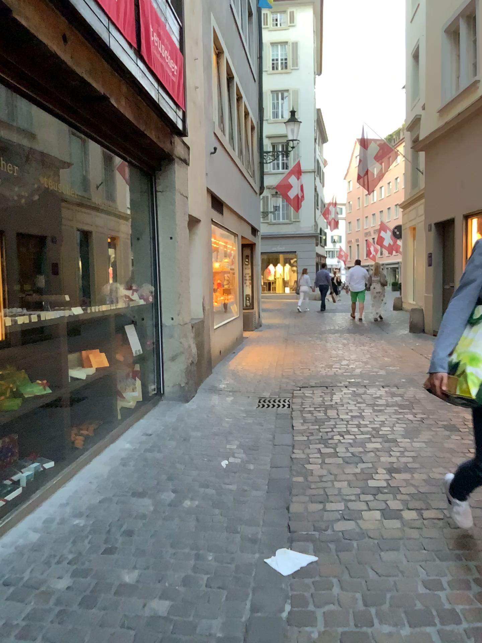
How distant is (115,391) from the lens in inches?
185

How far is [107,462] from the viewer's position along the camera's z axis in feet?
12.4

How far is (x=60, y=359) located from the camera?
11.5 ft

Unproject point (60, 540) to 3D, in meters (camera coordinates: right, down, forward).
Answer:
(-0.90, 1.12, 2.68)

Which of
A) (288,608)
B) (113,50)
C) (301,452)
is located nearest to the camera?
(288,608)

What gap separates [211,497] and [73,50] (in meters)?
2.75

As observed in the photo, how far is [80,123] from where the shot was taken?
387cm

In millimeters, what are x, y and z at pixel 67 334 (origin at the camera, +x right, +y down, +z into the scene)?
(-1245, 142, 3887)

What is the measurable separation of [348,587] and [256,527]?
699 mm

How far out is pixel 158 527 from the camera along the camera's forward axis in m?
2.83

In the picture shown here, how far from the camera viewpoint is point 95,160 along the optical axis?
14.4 ft

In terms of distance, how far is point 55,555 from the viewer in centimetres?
254

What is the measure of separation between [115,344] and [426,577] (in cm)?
313

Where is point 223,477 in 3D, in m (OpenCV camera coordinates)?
(-0.11, 1.09, 3.59)

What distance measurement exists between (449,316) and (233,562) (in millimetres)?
1476

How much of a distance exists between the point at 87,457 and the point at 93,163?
7.57 feet

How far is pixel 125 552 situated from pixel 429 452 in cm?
231

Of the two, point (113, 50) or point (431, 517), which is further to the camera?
point (113, 50)

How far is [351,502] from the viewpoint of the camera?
3.11m

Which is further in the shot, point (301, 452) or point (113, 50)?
point (301, 452)

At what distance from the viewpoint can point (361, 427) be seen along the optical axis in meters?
4.59

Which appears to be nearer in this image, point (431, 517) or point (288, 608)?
point (288, 608)

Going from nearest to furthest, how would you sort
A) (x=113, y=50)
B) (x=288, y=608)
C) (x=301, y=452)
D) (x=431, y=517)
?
(x=288, y=608)
(x=431, y=517)
(x=113, y=50)
(x=301, y=452)
